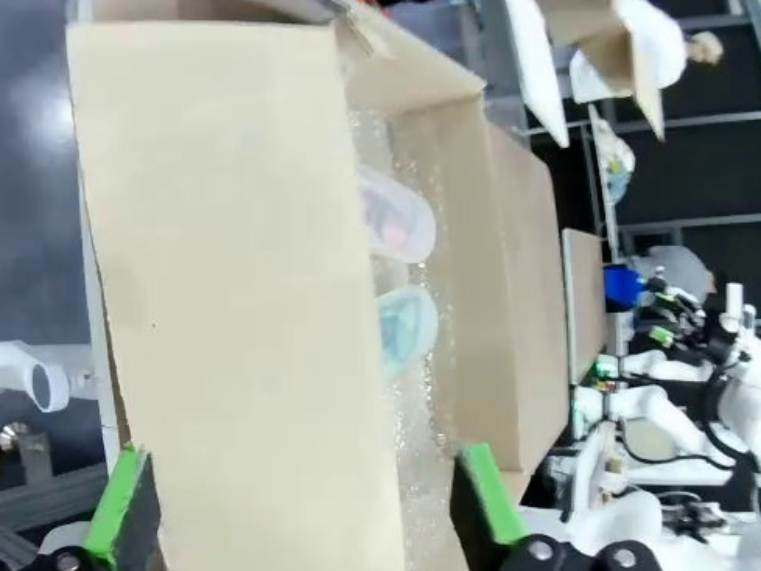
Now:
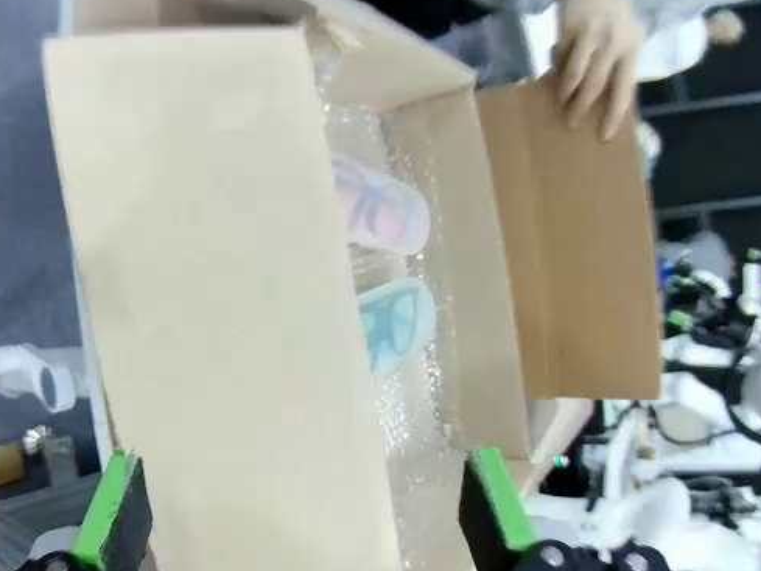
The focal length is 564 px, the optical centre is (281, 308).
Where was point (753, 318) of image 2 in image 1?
[734, 336]
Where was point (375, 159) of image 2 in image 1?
[381, 164]
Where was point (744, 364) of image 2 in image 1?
[723, 381]
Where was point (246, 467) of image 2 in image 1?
[267, 475]
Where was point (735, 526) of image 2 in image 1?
[704, 540]
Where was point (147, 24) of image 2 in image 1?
[165, 15]
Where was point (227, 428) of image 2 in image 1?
[250, 435]
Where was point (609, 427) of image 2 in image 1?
[578, 439]
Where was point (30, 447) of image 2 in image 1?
[5, 443]
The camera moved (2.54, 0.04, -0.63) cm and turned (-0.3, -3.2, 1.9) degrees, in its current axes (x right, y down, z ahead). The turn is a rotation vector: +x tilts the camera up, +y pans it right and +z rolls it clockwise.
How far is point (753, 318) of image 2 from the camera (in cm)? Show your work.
Same point in image 1: (734, 336)
Lens distortion: too large to triangulate
Depth by eye: about 72.9 cm
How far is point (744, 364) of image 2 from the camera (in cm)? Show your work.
Same point in image 1: (723, 381)
Lens distortion: too large to triangulate
Depth by eye: about 75.6 cm
